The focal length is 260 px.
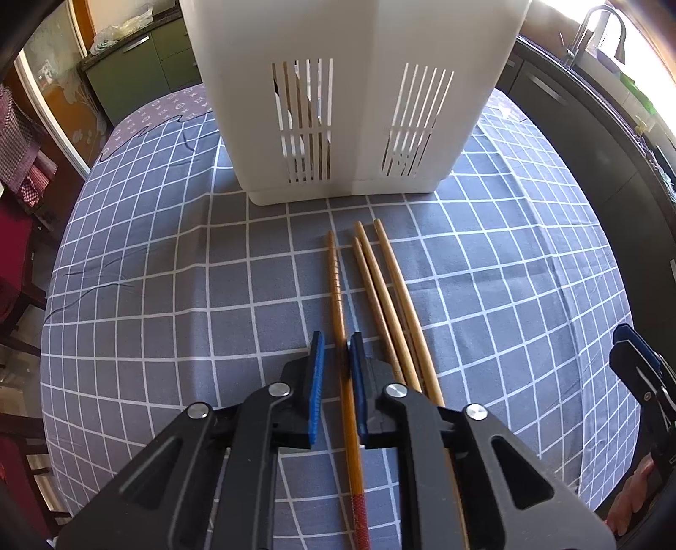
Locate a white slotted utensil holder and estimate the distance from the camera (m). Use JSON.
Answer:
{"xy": [351, 106], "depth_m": 0.097}

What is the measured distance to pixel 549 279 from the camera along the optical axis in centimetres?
14.8

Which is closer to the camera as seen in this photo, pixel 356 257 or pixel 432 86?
pixel 432 86

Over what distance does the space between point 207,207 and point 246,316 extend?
0.085 meters

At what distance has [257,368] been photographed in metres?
0.123

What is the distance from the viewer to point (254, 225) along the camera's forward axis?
154mm

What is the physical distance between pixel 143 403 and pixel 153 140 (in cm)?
24.6

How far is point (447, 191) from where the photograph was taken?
0.172 m

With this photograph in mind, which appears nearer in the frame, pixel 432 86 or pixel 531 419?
pixel 432 86

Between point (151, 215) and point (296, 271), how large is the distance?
127 mm

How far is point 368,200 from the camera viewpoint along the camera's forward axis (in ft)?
0.537

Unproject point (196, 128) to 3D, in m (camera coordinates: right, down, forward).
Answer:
(-0.136, -0.144, 0.197)

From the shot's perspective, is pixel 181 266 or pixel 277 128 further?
pixel 181 266

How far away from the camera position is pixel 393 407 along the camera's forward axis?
0.071 meters

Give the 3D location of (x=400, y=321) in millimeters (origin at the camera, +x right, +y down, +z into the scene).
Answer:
(34, 24, 134)

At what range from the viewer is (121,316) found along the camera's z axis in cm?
12.8

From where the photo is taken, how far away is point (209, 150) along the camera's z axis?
0.182m

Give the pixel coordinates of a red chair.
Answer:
(17,254)

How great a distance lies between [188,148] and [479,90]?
0.739 feet
